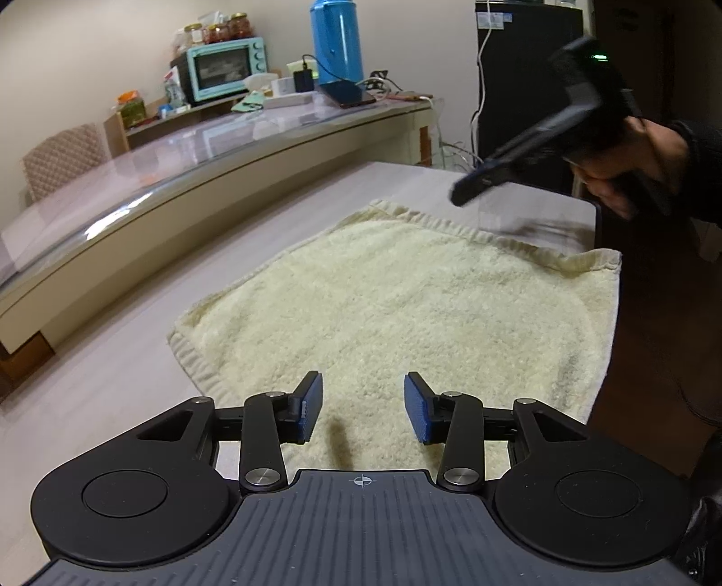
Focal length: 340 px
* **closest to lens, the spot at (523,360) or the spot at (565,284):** the spot at (523,360)
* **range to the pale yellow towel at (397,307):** 246mm
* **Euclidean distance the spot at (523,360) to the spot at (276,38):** 1831mm
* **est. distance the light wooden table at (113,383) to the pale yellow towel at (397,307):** 233mm
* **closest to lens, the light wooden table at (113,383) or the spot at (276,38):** the light wooden table at (113,383)
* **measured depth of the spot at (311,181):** 496mm
